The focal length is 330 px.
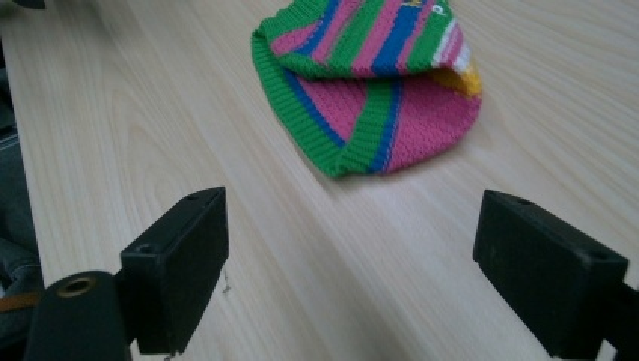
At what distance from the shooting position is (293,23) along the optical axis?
0.222 m

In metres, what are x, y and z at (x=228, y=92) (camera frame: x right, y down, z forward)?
(-0.061, -0.060, 0.221)

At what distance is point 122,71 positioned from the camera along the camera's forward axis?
0.800 feet

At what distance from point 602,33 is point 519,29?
49 mm

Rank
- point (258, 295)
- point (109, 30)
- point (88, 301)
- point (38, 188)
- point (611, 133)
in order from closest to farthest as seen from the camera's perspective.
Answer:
point (88, 301) < point (258, 295) < point (611, 133) < point (38, 188) < point (109, 30)

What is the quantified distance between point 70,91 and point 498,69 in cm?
29.9

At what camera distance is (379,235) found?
162mm

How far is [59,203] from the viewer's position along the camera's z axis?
7.53 inches

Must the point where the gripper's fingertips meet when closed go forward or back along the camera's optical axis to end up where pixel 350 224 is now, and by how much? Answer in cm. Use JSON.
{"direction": "forward", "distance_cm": 5.4}

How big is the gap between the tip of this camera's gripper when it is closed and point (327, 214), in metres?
0.059

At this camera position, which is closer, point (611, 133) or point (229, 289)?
point (229, 289)

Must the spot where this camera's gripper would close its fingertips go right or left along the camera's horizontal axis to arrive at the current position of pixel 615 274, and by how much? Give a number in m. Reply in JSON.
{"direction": "right", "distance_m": 0.046}

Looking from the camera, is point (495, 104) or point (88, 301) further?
point (495, 104)

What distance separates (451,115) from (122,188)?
0.195 meters

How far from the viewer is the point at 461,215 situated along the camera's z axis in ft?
0.533

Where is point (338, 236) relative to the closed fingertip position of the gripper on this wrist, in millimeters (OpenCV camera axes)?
(1, 22, 51)

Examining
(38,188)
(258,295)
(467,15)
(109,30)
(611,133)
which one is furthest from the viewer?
(109,30)

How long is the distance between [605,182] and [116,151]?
0.276 metres

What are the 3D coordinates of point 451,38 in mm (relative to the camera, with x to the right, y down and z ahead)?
(77, -82, 189)

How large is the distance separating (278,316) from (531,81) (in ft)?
0.654

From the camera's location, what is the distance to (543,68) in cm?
20.4

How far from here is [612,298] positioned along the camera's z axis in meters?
0.062

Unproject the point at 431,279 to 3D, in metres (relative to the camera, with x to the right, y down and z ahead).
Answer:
(0.051, 0.045, 0.149)

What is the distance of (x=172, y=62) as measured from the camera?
0.243 meters

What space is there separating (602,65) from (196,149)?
0.834ft

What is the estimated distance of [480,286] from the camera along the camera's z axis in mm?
146

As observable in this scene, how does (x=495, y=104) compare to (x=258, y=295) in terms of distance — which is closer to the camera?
(x=258, y=295)
